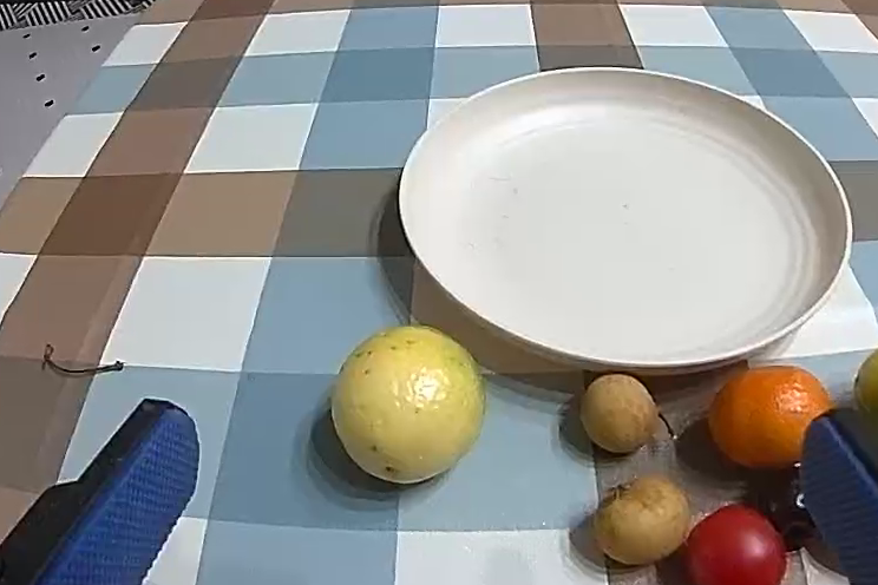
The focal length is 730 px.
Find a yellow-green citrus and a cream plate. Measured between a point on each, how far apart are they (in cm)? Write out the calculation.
Yellow-green citrus: at (410, 402), depth ≈ 20.8 cm
Cream plate: at (626, 231), depth ≈ 32.2 cm
Offset in the image plane ≈ 9.5 cm
Depth offset = 32.2 - 20.8 = 11.4 cm
Distance = √(offset in the image plane² + depth offset²) = √(9.5² + 11.4²) = 14.8 cm
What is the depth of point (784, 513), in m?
0.198
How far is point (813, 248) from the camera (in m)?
0.304
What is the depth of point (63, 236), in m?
0.329
